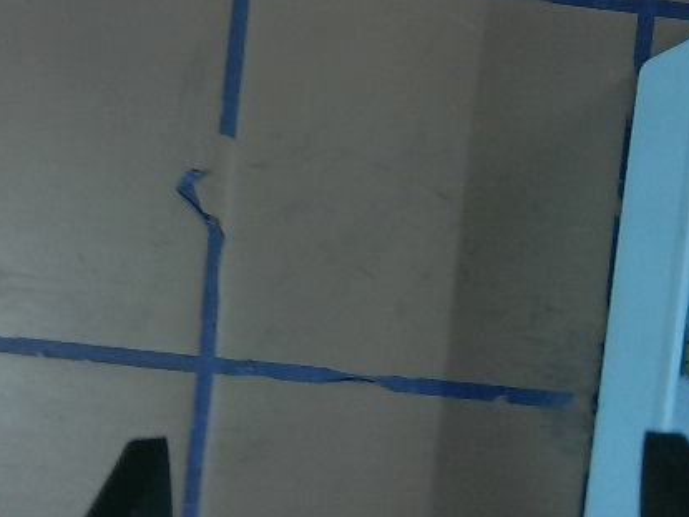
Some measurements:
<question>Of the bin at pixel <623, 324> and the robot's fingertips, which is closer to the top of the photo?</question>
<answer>the bin at pixel <623, 324></answer>
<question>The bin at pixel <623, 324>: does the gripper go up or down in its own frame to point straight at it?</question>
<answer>down</answer>
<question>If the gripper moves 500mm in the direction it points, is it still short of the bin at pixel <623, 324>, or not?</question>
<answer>no</answer>
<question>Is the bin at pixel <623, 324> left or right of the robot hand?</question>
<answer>right</answer>
